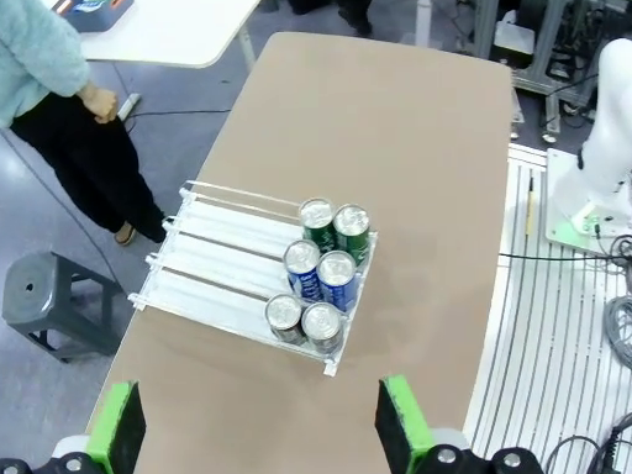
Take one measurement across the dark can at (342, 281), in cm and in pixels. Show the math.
True size ≈ 4.8 cm
Edges: (319, 283), (355, 280)
Size in the image = √((355 - 319)² + (283 - 280)²) = 36 px
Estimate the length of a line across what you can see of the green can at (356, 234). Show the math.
True size ≈ 4.6 cm
Edges: (336, 234), (368, 234)
Size in the image = 368 - 336 = 32 px
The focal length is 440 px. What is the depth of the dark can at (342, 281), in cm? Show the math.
Depth = focal length · true size / size in the image = 440 · 4.8 / 36 = 58.7 cm
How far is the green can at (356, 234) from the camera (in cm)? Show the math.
Depth = focal length · true size / size in the image = 440 · 4.6 / 32 = 63.2 cm
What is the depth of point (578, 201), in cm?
75.6
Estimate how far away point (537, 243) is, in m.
0.82
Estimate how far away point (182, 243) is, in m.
0.82
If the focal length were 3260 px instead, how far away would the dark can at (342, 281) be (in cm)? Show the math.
Depth = focal length · true size / size in the image = 3260 · 4.8 / 36 = 434.7 cm
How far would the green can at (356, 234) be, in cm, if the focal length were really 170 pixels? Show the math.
Depth = focal length · true size / size in the image = 170 · 4.6 / 32 = 24.4 cm
